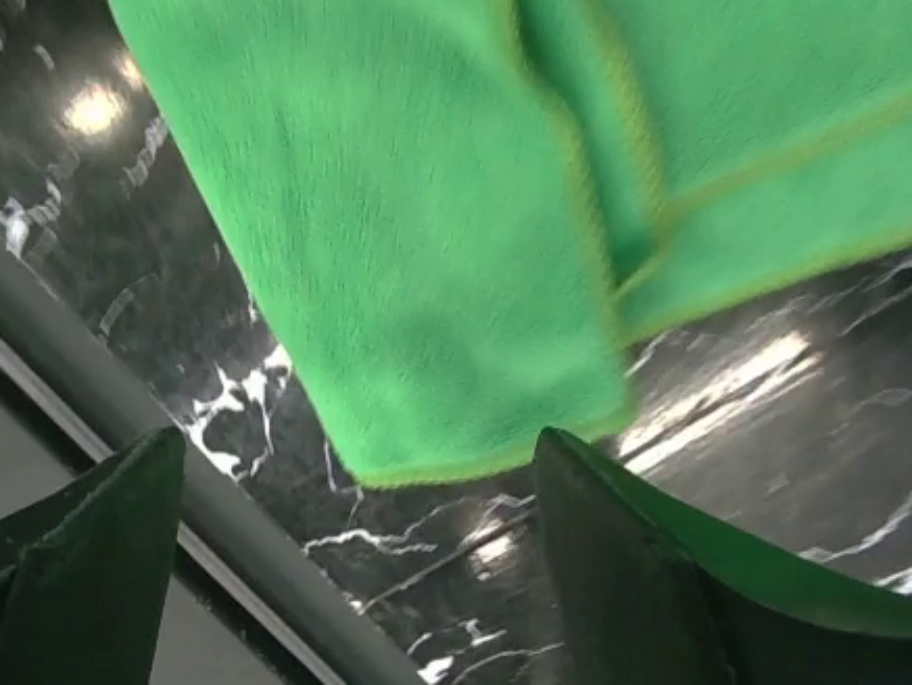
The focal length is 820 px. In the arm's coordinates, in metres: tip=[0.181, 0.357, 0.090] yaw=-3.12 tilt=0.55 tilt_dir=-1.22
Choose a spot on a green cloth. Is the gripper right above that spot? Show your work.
Green cloth: at (516, 103)
Going straight down, the gripper lands at: (405, 336)
Error right in the image ≈ 0.024 m
Error up in the image ≈ 0.056 m
Image right, in the arm's axes = (cos(yaw), sin(yaw)) = (cos(-3.12), sin(-3.12)) = (-1.000, -0.022)
Image up, in the arm's axes = (-sin(yaw), cos(yaw)) = (0.022, -1.000)
Move = error right · image right + error up · image up = 0.024 · (-1.000, -0.022) + 0.056 · (0.022, -1.000) = (-0.023, -0.057) m
Target = tip + move = (0.181, 0.357) + (-0.023, -0.057) = (0.158, 0.300) m
Length of the move = √((-0.023)² + (-0.057)²) = 0.061 m
Lined up (within 0.02 m)? 0.061 ≥ 0.02, so no
